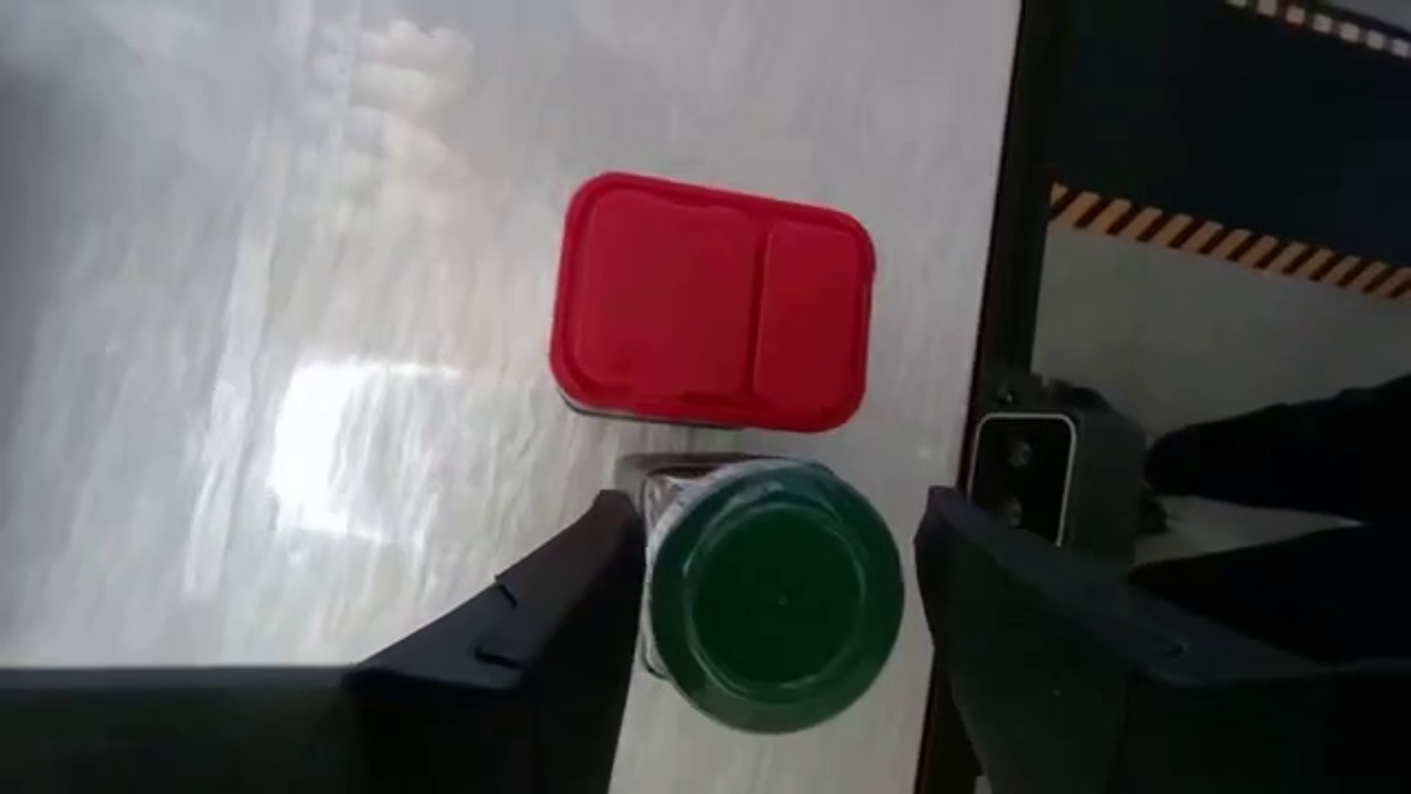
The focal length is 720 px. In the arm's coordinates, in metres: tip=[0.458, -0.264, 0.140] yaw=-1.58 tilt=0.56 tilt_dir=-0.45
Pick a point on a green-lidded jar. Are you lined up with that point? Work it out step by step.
Green-lidded jar: pixel (777, 563)
Where the gripper would land: (776, 528)
Offset right in the image ≈ 0.001 m
Offset up in the image ≈ -0.006 m
Image right, in the arm's axes = (cos(yaw), sin(yaw)) = (cos(-1.58), sin(-1.58)) = (-0.009, -1.000)
Image up, in the arm's axes = (-sin(yaw), cos(yaw)) = (1.000, -0.009)
Move = offset right × image right + offset up × image up = 0.001 × (-0.009, -1.000) + (-0.006) × (1.000, -0.009) = (-0.006, -0.001) m
New position = tip + move = (0.458, -0.264) + (-0.006, -0.001) = (0.452, -0.265) m
Distance to move = √((-0.006)² + (-0.001)²) = 0.006 m
Lined up (within 0.02 m)? 0.006 < 0.02, so yes
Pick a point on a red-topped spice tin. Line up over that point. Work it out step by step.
Red-topped spice tin: pixel (713, 309)
Where the gripper would land: (776, 528)
Offset right in the image ≈ -0.003 m
Offset up in the image ≈ 0.040 m
Image right, in the arm's axes = (cos(yaw), sin(yaw)) = (cos(-1.58), sin(-1.58)) = (-0.009, -1.000)
Image up, in the arm's axes = (-sin(yaw), cos(yaw)) = (1.000, -0.009)
Move = offset right × image right + offset up × image up = -0.003 × (-0.009, -1.000) + 0.040 × (1.000, -0.009) = (0.040, 0.003) m
New position = tip + move = (0.458, -0.264) + (0.040, 0.003) = (0.498, -0.261) m
Distance to move = √(0.040² + 0.003²) = 0.040 m
Lined up already (within 0.02 m)? 0.040 ≥ 0.02, so no
